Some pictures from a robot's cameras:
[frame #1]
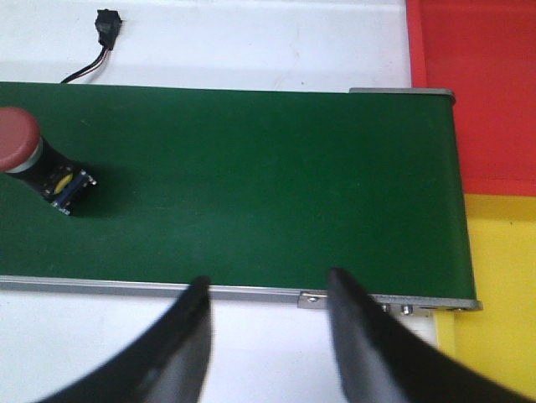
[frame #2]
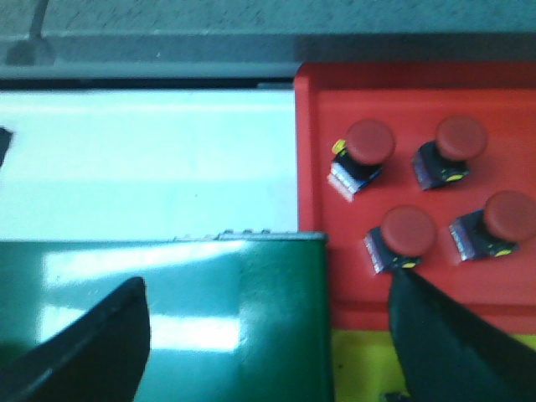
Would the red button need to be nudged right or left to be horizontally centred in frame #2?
Left.

